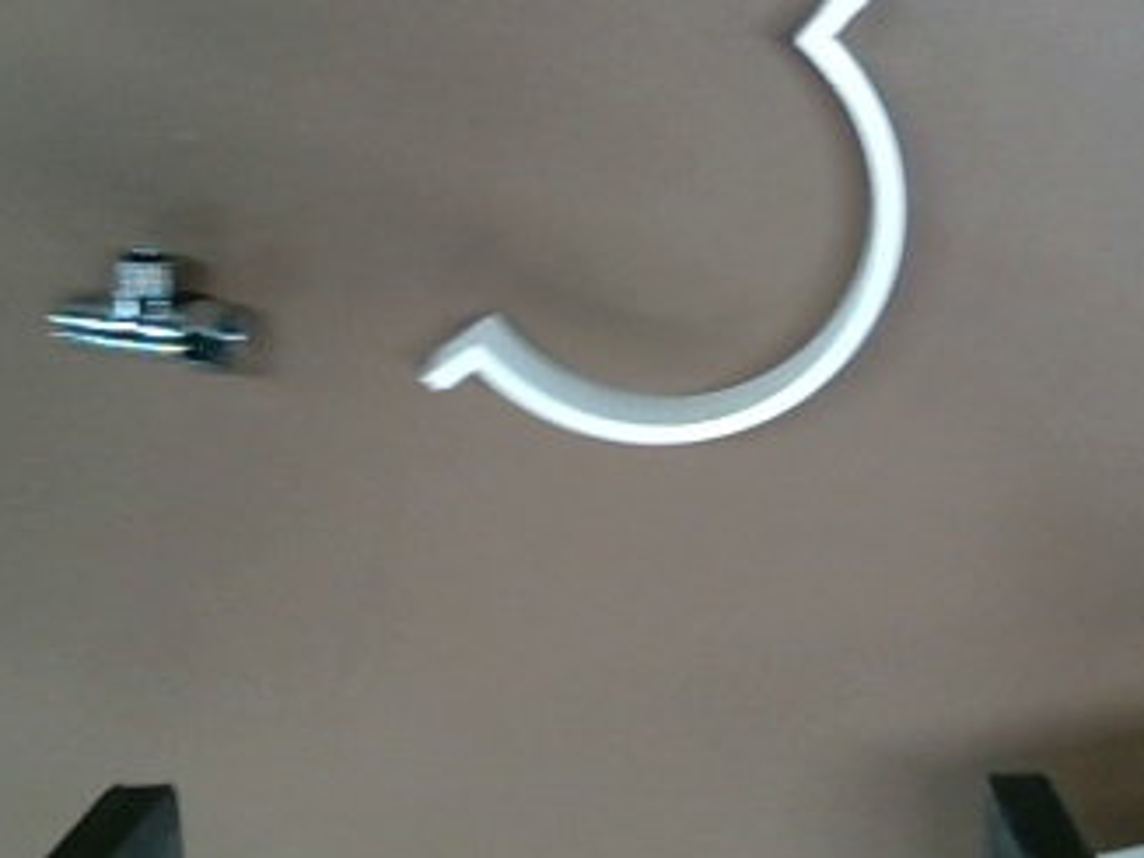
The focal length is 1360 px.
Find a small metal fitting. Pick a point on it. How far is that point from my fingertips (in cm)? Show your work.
Where the fingertips would meet: pixel (590, 808), depth ≈ 16.4 cm
Small metal fitting: pixel (148, 316), depth ≈ 46.5 cm
Ahead = object depth - fingertip depth = 46.5 - 16.4 = 30.1 cm
Right of the fingertips ≈ -17.1 cm
Down from the fingertips ≈ -5.5 cm
Total distance = sqrt(ahead^2 + right^2 + down^2) = sqrt(30.1^2 + (-17.1)^2 + (-5.5)^2) = 35.1 cm
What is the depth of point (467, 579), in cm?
50.6
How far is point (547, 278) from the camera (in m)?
0.47
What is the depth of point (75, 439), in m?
0.50
